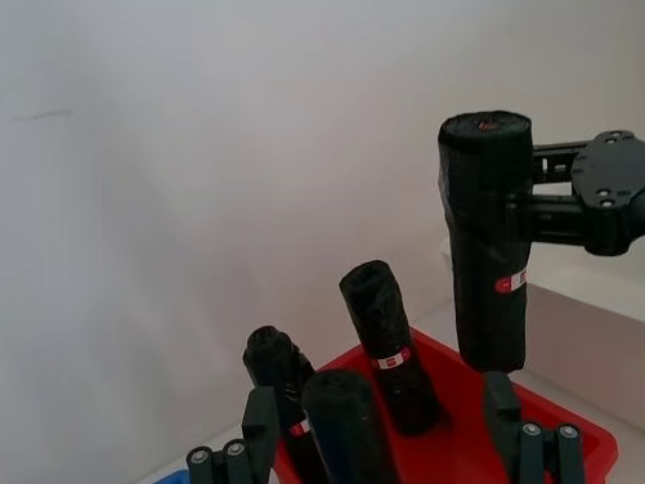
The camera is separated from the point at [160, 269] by 19.2 in.
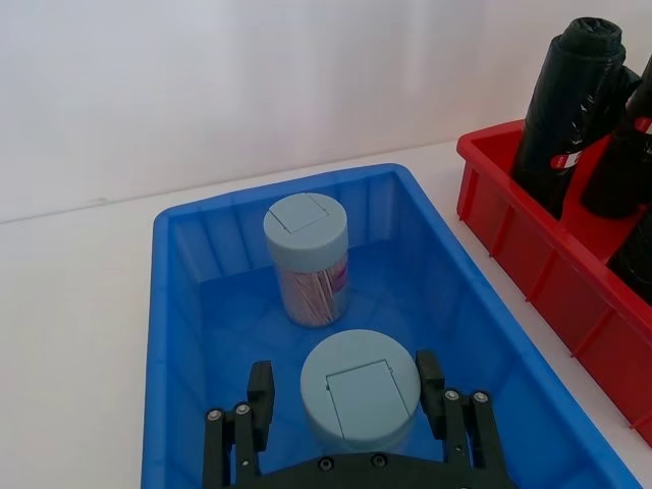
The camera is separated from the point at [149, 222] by 14.2 in.
